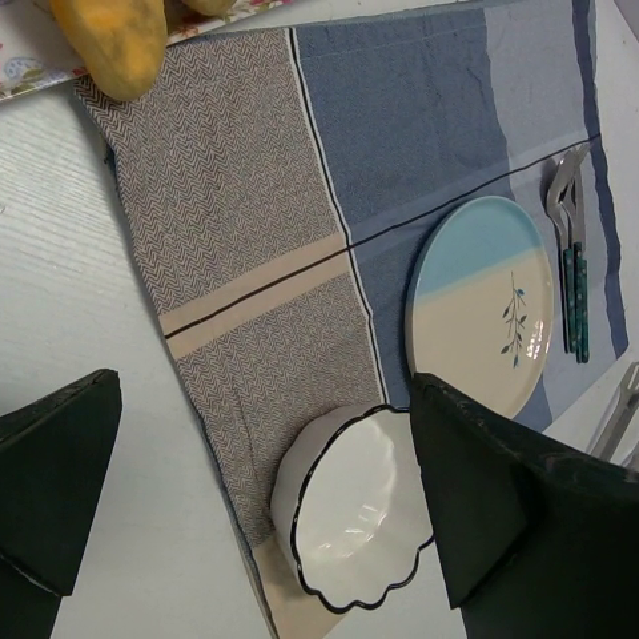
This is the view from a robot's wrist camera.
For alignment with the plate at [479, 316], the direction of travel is right.
